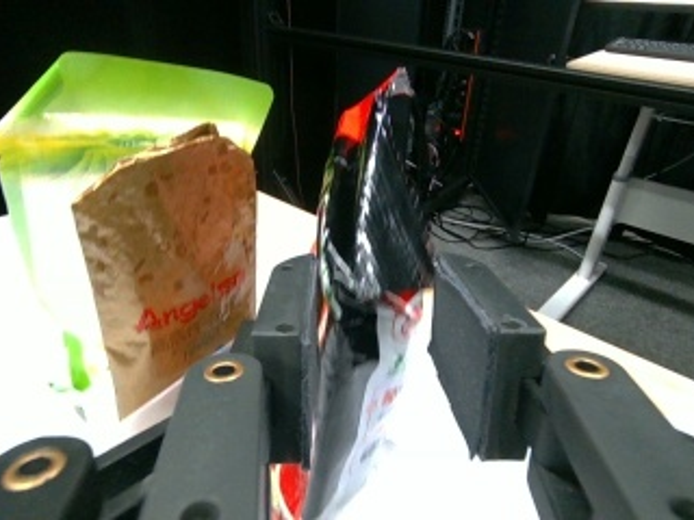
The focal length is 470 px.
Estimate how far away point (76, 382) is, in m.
0.283
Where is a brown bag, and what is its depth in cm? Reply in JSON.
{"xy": [165, 217], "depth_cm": 20.2}
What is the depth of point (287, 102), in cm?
150.1
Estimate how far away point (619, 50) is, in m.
1.146
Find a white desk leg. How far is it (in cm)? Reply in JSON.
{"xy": [558, 306], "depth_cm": 146.1}
